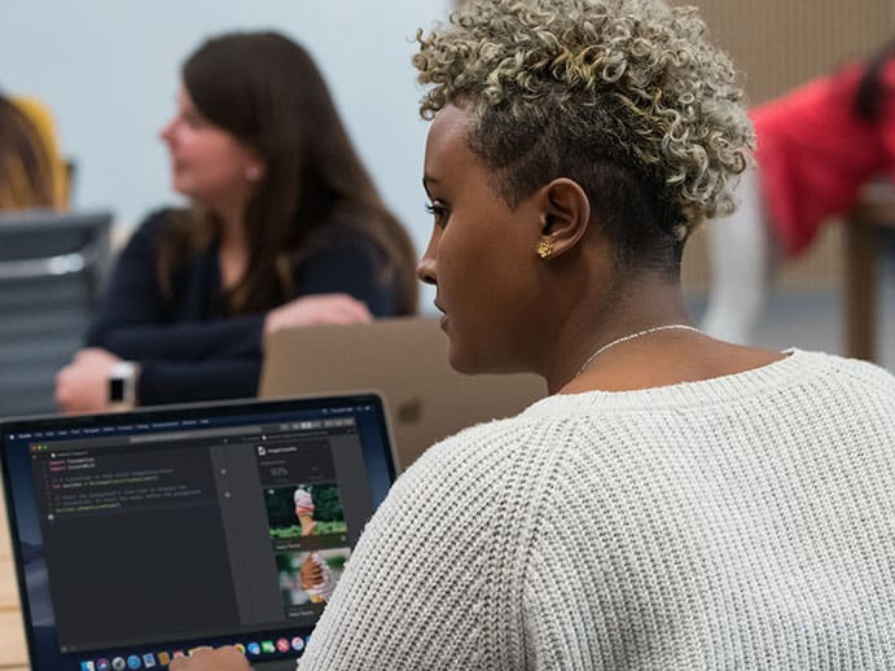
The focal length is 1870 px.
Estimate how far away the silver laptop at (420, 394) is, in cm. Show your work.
Opposite edges: (259, 394), (545, 387)
Real size ≈ 29.4 cm
Apparent size = √((545 − 259)² + (394 − 387)²) = 286 px
Depth = focal length × real size ÷ apparent size = 1870 × 29.4 ÷ 286 = 192.2 cm
